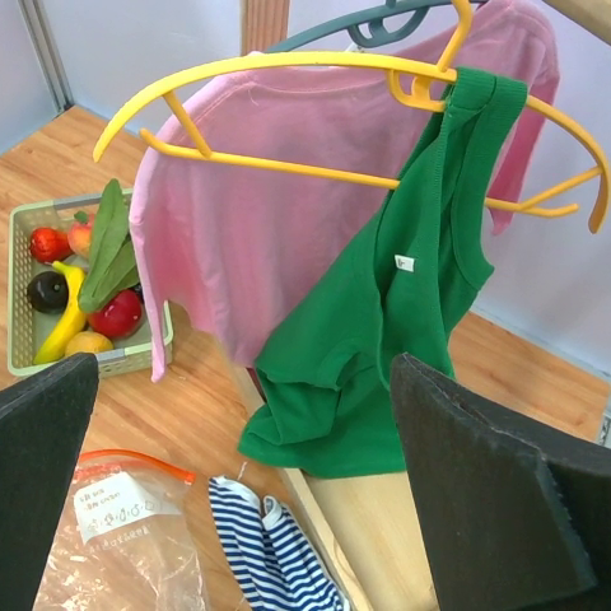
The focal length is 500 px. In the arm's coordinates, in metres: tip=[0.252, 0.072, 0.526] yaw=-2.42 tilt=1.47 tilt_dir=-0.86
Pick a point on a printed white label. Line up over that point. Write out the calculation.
Printed white label: at (404, 264)
Spot straight below the gripper: (233, 569)
Gap right in the picture ≈ 0.123 m
Gap up in the picture ≈ 0.172 m
Picture right, in the arm's axes = (cos(yaw), sin(yaw)) = (cos(-2.42), sin(-2.42)) = (-0.751, -0.661)
Picture up, in the arm's axes = (-sin(yaw), cos(yaw)) = (0.661, -0.751)
Move = gap right * picture right + gap up * picture up = 0.123 * (-0.751, -0.661) + 0.172 * (0.661, -0.751) = (0.021, -0.210) m
New position = tip + move = (0.252, 0.072) + (0.021, -0.210) = (0.273, -0.138) m
Length of the move = sqrt(0.021^2 + (-0.210)^2) = 0.211 m
Lined up to begin with (within 0.02 m)? 0.211 >= 0.02, so no
